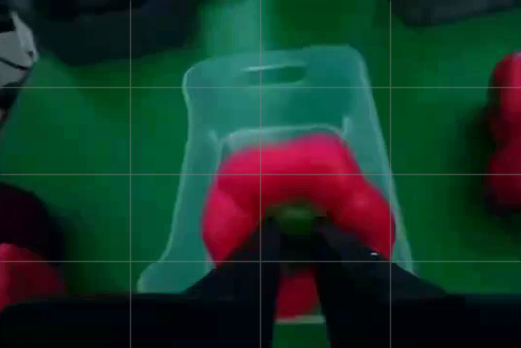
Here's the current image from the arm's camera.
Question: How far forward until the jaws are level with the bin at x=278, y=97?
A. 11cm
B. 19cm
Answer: B.

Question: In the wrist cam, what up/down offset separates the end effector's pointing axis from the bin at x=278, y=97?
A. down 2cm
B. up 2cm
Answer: B.

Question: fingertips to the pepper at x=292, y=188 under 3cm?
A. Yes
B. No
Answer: A.

